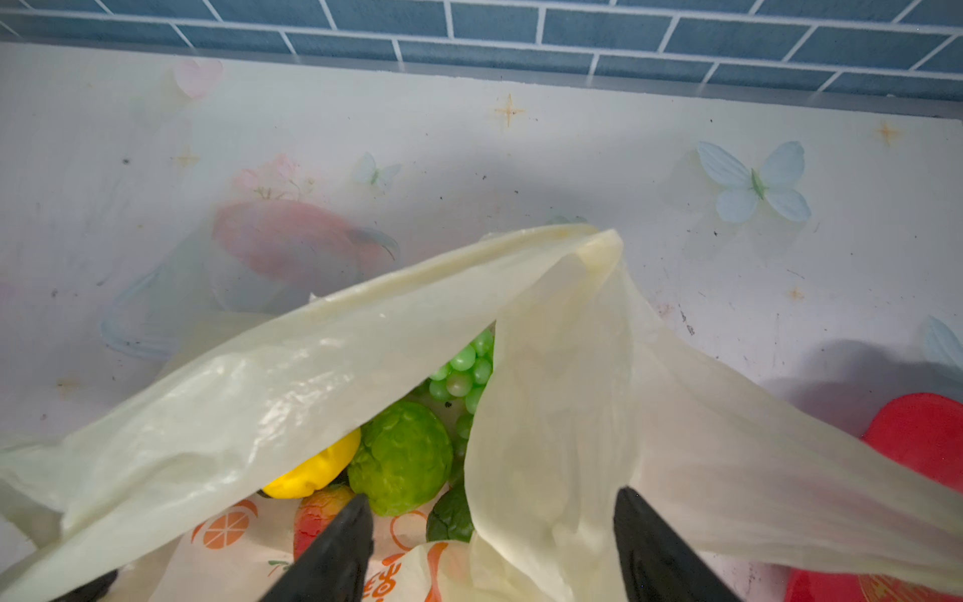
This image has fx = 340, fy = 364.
**What distance is the strawberry seen at (315, 513) from the camera at? Tell me briefly.**
Looks like 9.2 inches.

**what correction lines the end effector up with the strawberry seen at (315, 513)? horizontal and vertical
Tell me briefly.**
4.7 inches left and 5.3 inches down in the gripper's frame.

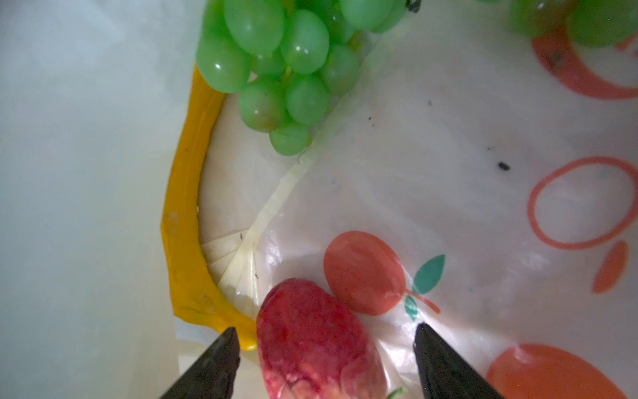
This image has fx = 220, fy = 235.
**What distance is the yellow banana seen at (183, 207) from the camera at? Tell me briefly.**
Looks like 5.6 inches.

**what correction lines the end effector up with the yellow banana seen at (183, 207)? horizontal and vertical
Tell me briefly.**
3.5 inches left and 0.9 inches up in the gripper's frame.

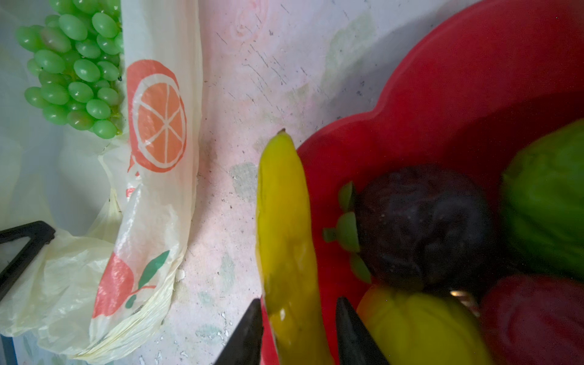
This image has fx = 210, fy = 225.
**What distance is the strawberry seen at (533, 318) from the camera at? Tell me briefly.**
Looks like 2.6 inches.

**what correction lines the end effector up with the red plate seen at (474, 78)? horizontal and vertical
Tell me briefly.**
3.0 inches right and 3.5 inches up in the gripper's frame.

